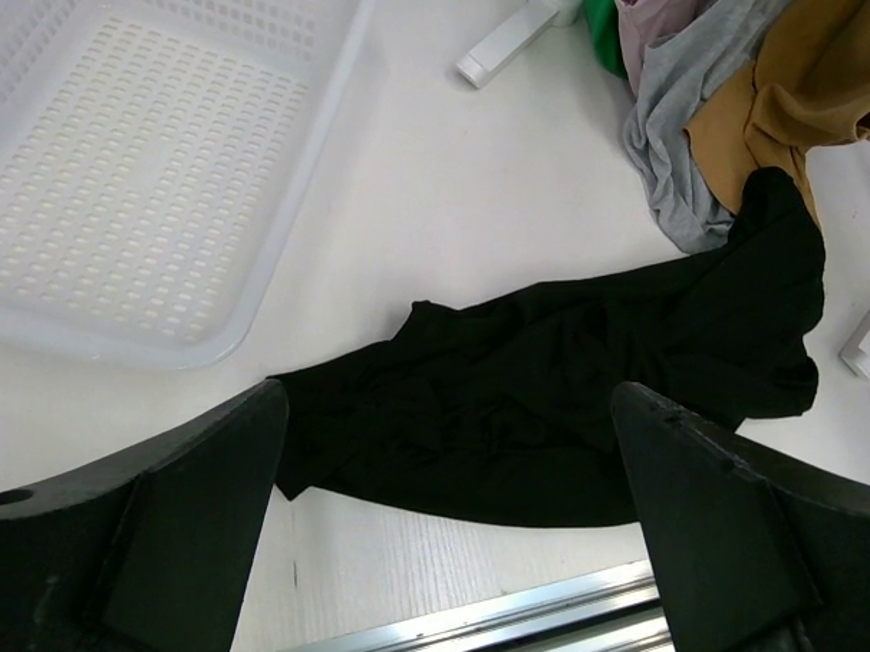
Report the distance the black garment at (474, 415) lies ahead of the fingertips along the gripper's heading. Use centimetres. I'd say 13.3 cm.
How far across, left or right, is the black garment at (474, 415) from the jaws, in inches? Just about 0.4 in to the right.
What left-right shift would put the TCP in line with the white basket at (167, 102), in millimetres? That's 241 mm to the left.
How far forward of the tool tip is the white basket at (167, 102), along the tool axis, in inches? That'd be 13.7 in.
